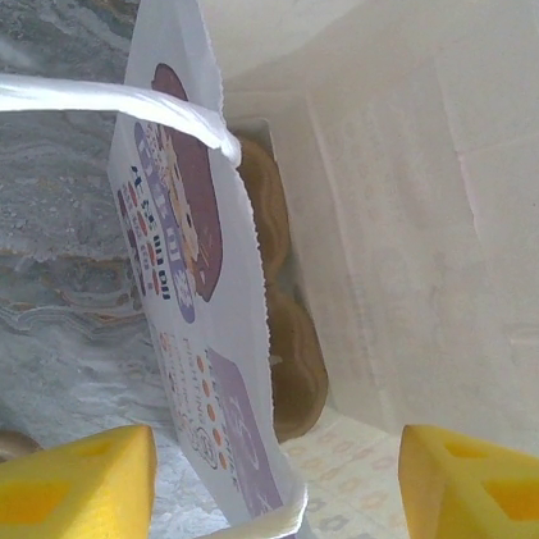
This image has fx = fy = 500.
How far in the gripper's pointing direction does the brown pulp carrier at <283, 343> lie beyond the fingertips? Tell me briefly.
The brown pulp carrier at <283, 343> is 9.5 in ahead.
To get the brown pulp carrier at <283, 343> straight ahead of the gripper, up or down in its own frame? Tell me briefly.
The gripper should go down.
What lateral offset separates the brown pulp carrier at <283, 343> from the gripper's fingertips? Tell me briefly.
0.2 in right, approximately.
